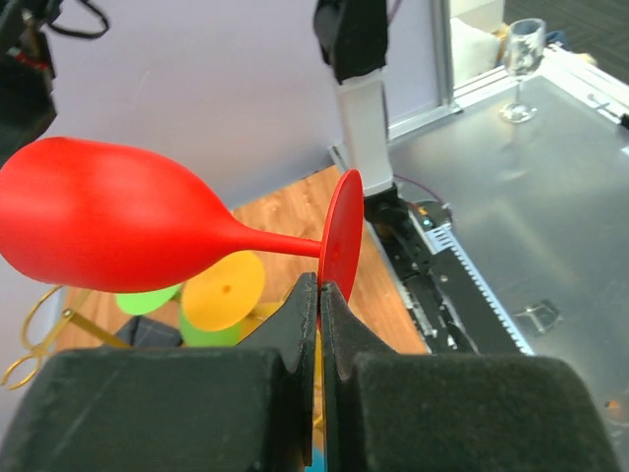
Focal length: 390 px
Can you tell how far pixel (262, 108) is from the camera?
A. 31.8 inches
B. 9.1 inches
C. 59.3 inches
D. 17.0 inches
A
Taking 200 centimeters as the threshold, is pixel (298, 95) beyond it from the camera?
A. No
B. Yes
A
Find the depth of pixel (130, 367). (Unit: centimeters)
3.3 centimeters
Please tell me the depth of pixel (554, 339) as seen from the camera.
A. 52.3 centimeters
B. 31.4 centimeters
A
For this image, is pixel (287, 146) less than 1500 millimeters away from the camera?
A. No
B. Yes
B
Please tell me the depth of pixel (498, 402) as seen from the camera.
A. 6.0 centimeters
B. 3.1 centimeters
B
